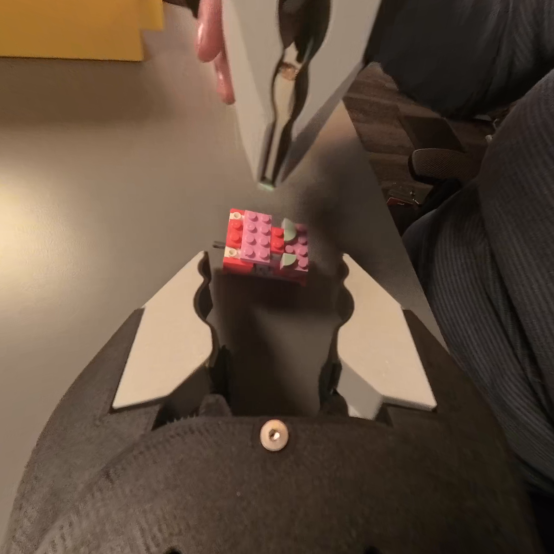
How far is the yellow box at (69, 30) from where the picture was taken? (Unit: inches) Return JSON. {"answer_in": 6.8}
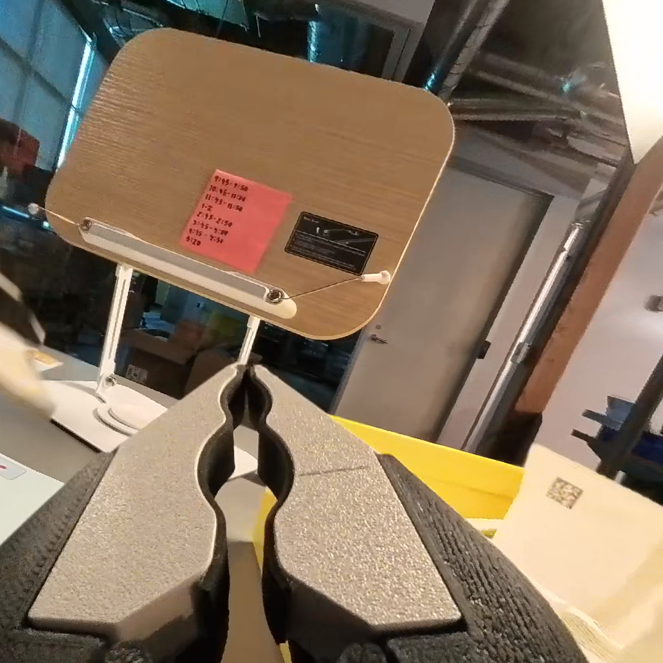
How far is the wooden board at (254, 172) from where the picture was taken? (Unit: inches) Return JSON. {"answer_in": 17.1}
